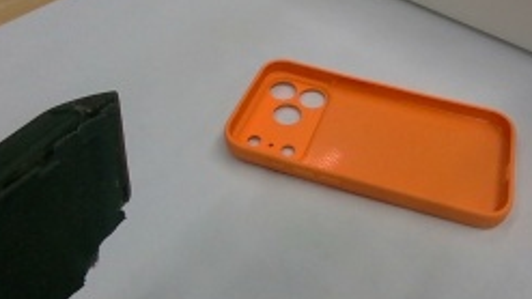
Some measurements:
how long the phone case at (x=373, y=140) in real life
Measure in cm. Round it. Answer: approximately 16 centimeters
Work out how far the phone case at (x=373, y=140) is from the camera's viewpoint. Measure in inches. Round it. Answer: approximately 10 inches
